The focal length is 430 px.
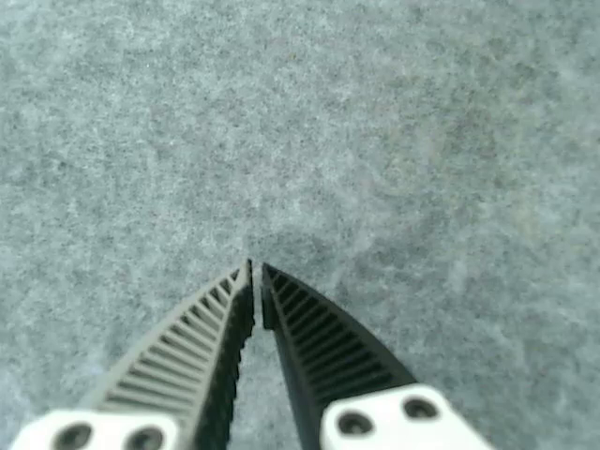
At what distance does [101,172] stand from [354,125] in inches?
3.86

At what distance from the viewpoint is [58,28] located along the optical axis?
161mm

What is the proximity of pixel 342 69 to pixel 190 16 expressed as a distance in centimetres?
6.1

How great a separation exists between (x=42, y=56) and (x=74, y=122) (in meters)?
0.027

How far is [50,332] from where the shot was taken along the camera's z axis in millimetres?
164

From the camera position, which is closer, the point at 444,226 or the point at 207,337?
the point at 207,337

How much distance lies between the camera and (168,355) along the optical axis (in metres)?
0.092

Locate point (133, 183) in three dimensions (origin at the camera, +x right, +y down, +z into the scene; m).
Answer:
(-0.061, -0.016, 0.163)

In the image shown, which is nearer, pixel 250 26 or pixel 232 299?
pixel 232 299

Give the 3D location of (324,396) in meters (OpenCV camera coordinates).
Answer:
(0.006, 0.033, 0.081)

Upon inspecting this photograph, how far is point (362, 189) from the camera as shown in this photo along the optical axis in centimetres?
16.2

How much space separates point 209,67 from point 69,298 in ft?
0.339

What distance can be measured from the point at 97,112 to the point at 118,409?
12.1 centimetres

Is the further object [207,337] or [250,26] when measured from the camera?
[250,26]

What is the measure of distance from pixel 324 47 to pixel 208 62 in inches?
1.75

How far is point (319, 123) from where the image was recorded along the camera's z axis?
0.162 meters

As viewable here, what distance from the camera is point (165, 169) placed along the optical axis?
0.163 meters

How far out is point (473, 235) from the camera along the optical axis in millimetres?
161

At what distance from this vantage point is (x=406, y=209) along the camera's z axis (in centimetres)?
16.1

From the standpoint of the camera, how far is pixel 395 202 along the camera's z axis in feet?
0.530

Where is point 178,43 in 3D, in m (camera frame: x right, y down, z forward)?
(-0.043, -0.068, 0.162)
